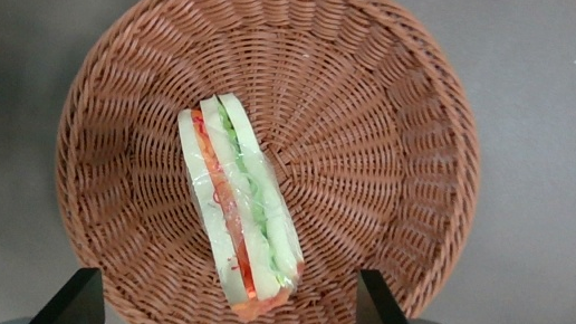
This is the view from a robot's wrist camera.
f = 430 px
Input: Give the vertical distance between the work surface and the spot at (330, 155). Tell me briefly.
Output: It's 2.0 centimetres up.
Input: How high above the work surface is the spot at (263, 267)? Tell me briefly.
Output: Its height is 11.8 centimetres.
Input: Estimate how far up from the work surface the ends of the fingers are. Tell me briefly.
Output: I'd estimate 19.1 centimetres.
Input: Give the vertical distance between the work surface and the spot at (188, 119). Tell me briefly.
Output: Its height is 3.9 centimetres.
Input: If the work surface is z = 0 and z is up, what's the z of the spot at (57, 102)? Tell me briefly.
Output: It's 0.0 centimetres up.
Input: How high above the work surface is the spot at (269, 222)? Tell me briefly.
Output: It's 9.6 centimetres up.
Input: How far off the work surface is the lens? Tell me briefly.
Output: The camera is at 34.5 centimetres.
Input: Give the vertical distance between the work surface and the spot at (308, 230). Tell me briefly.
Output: It's 1.6 centimetres up.
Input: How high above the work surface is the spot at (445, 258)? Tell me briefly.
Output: Its height is 5.8 centimetres.
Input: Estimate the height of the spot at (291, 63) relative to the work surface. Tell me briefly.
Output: Its height is 1.6 centimetres.
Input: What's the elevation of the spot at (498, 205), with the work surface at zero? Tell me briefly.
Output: Its height is 0.0 centimetres.
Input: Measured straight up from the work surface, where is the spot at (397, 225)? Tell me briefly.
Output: Its height is 1.9 centimetres.
